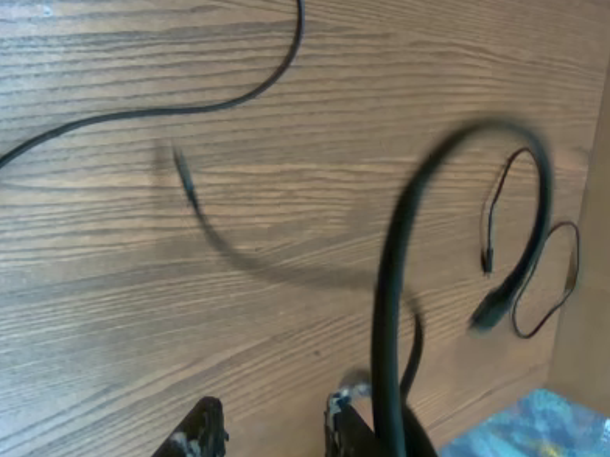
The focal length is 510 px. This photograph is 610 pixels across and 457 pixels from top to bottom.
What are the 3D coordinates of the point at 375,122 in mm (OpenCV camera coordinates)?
(70, -106, 510)

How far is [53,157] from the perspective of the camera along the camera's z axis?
326mm

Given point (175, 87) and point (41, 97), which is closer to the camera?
point (41, 97)

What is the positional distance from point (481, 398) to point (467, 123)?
43.6cm

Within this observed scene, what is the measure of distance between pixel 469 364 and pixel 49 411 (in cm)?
57.5

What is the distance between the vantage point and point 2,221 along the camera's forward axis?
0.313 m

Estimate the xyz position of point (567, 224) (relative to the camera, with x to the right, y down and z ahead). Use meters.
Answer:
(0.426, -0.006, 0.841)

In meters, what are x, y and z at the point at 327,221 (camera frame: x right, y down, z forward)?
(0.021, -0.007, 0.496)

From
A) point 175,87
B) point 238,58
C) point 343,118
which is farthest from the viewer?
point 343,118

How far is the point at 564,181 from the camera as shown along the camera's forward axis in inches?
31.47

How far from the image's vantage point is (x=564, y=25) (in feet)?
2.290

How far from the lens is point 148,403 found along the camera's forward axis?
410 millimetres

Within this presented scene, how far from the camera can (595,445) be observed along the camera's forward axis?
35.59 inches

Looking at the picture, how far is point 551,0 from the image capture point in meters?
0.665

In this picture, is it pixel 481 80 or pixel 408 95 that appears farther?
pixel 481 80

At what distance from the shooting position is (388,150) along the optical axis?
529mm

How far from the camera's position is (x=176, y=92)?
371 millimetres

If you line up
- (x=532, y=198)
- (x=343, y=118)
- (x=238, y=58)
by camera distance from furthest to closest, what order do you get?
(x=532, y=198), (x=343, y=118), (x=238, y=58)

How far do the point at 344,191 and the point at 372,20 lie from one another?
0.527 ft

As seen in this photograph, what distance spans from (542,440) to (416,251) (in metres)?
0.637

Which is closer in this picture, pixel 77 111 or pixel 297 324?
pixel 77 111

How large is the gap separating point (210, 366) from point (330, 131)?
9.45 inches

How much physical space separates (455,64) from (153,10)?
35.0 cm
